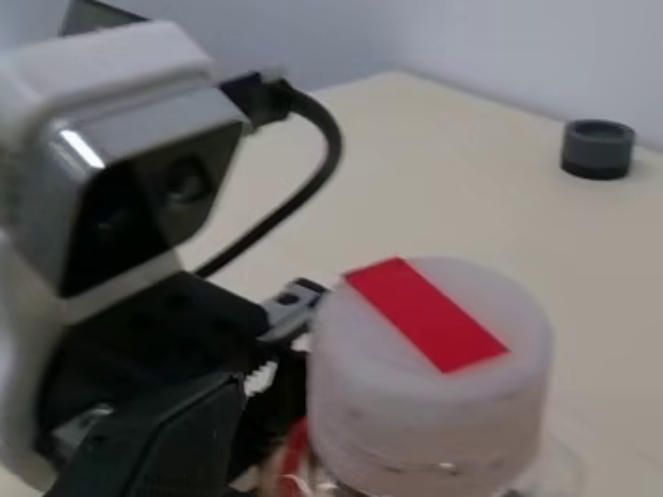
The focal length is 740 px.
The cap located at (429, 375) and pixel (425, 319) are 0.6 in apart.
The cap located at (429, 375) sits 4.2 in from the camera.
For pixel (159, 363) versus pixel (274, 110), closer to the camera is pixel (159, 363).
